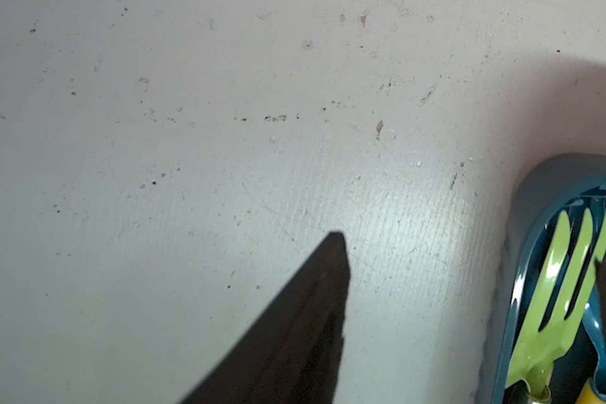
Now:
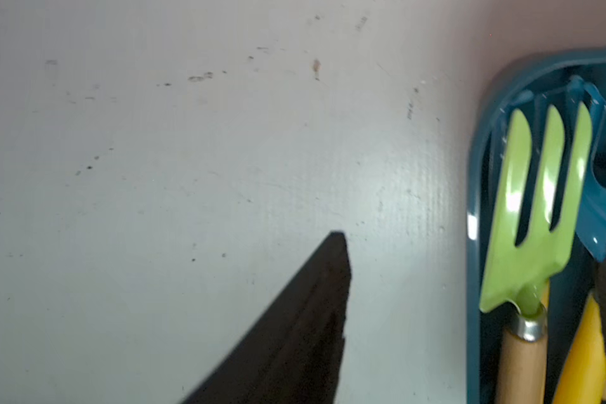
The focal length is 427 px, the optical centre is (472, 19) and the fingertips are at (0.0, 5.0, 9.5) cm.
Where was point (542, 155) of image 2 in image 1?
[574, 249]
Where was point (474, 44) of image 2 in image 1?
[521, 133]
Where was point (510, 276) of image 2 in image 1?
[527, 355]
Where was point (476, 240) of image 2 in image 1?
[515, 318]
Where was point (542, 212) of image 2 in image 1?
[564, 300]
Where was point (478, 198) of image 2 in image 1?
[522, 280]
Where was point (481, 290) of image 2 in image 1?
[508, 367]
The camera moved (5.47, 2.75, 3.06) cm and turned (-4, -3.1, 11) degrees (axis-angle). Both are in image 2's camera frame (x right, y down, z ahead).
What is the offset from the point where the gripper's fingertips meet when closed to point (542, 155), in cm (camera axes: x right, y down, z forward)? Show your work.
In image 1: (574, 249)
Lens distortion: small
Corrected for the turn = (574, 249) rotated by (4, 3.1, -11) degrees = (634, 190)
Disparity in x = 634 − 542 = 92 px
Pixels from centre = 634 − 472 = 162 px
Depth = (focal length × move right − pixels from centre × move ahead) / disparity = (427 × 5.47 − 162 × 3.06) / 92 = (2335.69 − 495.72) / 92 = 1839.97 / 92 = 20.0 cm
Right of the camera ≈ 3.3 cm
Down from the camera ≈ 6.0 cm
From the fingertips = (right, down, depth) − fingertips = (3.3, 6.0, 20.0) − (0.0, 5.0, 9.5) = (3.3, 1.0, 10.5) cm
Would the fingertips close on that exact spot? no
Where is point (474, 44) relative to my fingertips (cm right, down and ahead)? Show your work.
In image 1: (521, 133)
Lens distortion: small
Corrected for the turn = (521, 133) rotated by (4, 3.1, -11) degrees = (561, 89)
Disparity in x = 561 − 474 = 87 px
Pixels from centre = 561 − 472 = 89 px
Depth = (focal length × move right − pixels from centre × move ahead) / disparity = (427 × 5.47 − 89 × 3.06) / 87 = (2335.69 − 272.34) / 87 = 2063.35 / 87 = 23.7 cm
Right of the camera = (x − centre x) × depth / focal length = (474 − 472) × 23.7 / 427 = 0.1 cm
Down from the camera = (y − centre y) × depth / focal length = (44 − 19) × 23.7 / 427 = 1.4 cm
From the fingertips = (right, down, depth) − fingertips = (0.1, 1.4, 23.7) − (0.0, 5.0, 9.5) = (0.1, -3.6, 14.2) cm
Would the fingertips close on that exact spot? no
